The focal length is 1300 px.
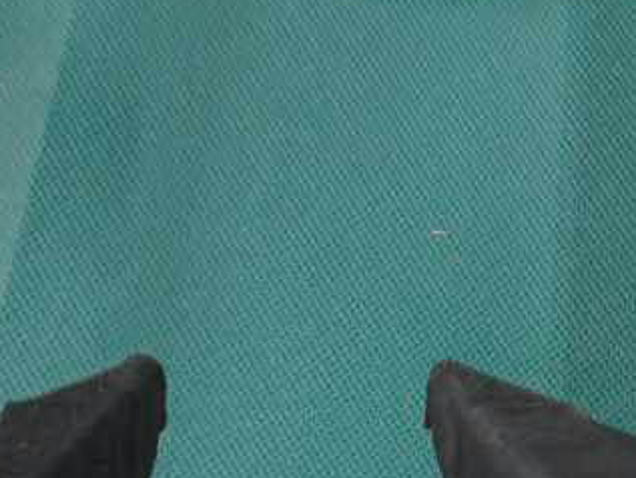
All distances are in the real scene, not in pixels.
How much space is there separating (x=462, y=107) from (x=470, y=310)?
4.2 centimetres

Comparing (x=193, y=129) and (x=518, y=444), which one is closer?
(x=518, y=444)

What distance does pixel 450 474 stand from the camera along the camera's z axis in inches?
5.61

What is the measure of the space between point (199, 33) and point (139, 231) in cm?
4.2

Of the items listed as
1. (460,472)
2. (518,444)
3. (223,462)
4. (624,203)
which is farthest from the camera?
(624,203)

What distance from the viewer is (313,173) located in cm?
26.0

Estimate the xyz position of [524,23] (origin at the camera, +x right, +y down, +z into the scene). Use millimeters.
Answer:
(43, -44, 273)

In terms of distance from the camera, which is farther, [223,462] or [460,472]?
[223,462]

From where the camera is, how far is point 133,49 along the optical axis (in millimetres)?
261

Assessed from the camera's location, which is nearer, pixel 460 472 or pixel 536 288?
pixel 460 472

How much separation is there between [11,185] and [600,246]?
117 millimetres

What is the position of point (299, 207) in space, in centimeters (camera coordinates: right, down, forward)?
(-0.4, -0.6, 25.8)

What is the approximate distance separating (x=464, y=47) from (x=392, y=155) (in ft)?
0.092

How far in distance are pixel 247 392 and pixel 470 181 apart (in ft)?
0.203

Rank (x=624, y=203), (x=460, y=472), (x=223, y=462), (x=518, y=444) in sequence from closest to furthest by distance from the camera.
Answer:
(x=518, y=444)
(x=460, y=472)
(x=223, y=462)
(x=624, y=203)

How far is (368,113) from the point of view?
0.264 metres

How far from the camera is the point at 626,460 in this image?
10.9cm

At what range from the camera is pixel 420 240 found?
259 millimetres

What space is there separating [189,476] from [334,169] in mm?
67

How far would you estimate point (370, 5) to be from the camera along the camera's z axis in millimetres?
270

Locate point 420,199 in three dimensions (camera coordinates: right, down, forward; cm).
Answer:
(2.0, -0.8, 26.1)

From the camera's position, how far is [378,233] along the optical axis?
25.8 cm

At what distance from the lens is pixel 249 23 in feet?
0.872
